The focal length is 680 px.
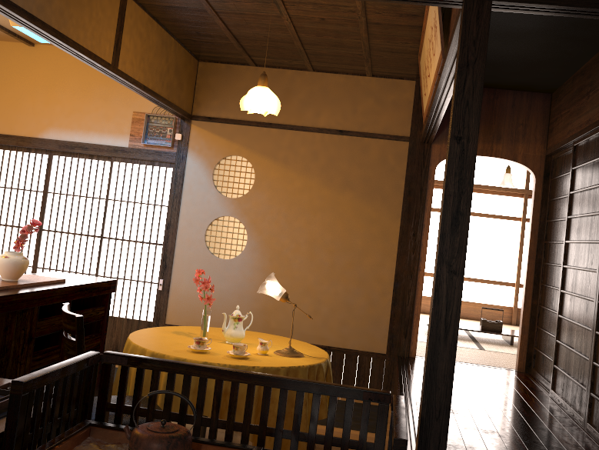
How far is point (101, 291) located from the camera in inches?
191

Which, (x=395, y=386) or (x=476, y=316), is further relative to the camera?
(x=476, y=316)

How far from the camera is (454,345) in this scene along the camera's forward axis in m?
2.53

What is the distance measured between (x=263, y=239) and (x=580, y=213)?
2915 mm

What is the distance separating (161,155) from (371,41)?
8.19 ft

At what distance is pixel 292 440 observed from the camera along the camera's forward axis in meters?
2.57

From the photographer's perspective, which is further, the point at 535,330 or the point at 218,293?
the point at 218,293

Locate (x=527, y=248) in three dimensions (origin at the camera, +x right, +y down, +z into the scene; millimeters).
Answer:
(2123, 221, 6309)

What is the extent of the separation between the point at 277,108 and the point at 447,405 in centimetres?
432

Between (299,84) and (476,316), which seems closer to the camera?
(299,84)

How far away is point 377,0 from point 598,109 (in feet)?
8.85

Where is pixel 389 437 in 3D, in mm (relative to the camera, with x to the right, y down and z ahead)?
(320, 753, 2461)

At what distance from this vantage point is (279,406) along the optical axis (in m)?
2.57

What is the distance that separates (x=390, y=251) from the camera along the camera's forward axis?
21.1ft

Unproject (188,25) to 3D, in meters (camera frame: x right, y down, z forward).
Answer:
(-0.91, -1.63, 5.52)

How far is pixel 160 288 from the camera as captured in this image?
6.68 metres

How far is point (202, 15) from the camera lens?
5212 millimetres

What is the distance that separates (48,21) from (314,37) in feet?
7.25

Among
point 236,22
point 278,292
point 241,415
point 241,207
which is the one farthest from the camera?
point 241,207

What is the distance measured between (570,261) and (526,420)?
1.33 meters

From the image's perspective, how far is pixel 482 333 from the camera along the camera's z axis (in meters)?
8.86

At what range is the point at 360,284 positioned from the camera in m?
6.45

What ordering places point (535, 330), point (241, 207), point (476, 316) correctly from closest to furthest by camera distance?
1. point (535, 330)
2. point (241, 207)
3. point (476, 316)
